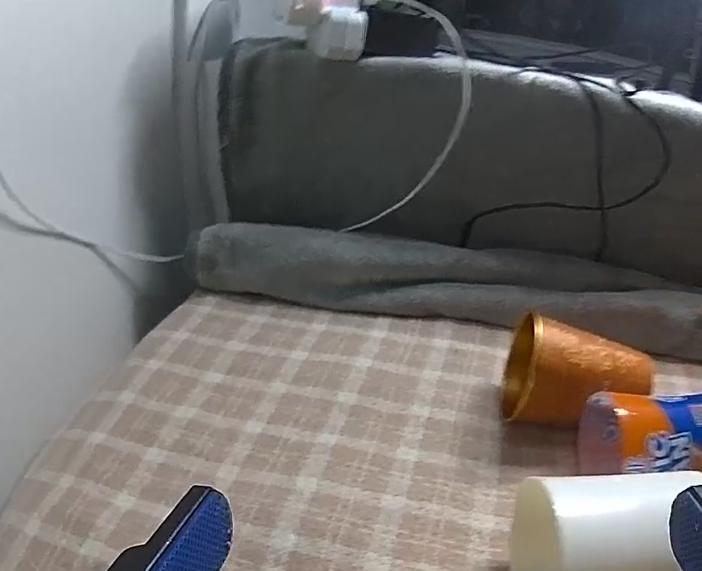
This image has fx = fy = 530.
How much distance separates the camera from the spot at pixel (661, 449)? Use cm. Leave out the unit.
21.6

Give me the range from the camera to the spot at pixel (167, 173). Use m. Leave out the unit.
0.469

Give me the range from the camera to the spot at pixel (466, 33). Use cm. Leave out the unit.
104.7

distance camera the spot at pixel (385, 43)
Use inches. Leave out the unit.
15.2

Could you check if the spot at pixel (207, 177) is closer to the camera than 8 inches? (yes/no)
No.

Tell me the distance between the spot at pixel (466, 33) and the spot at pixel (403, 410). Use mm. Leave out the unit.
987

